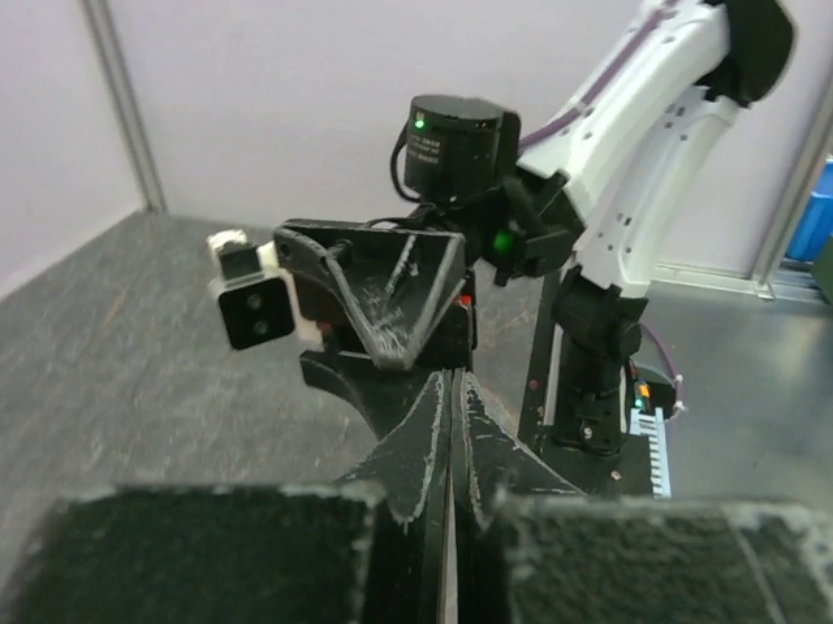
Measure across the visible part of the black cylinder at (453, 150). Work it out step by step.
Physical span ≈ 5.3 cm
Edges: (407, 145), (496, 155)
Span in pixels = sqrt((496 - 407)^2 + (155 - 145)^2) = 90 px
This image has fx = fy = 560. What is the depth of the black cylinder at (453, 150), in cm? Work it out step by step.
Depth = focal length * physical span / span in pixels = 560 * 5.3 / 90 = 33.0 cm
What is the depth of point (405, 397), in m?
0.285
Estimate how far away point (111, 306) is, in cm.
74.1
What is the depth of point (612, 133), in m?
0.406
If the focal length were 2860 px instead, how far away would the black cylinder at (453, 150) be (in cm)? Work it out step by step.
Depth = focal length * physical span / span in pixels = 2860 * 5.3 / 90 = 168.4 cm
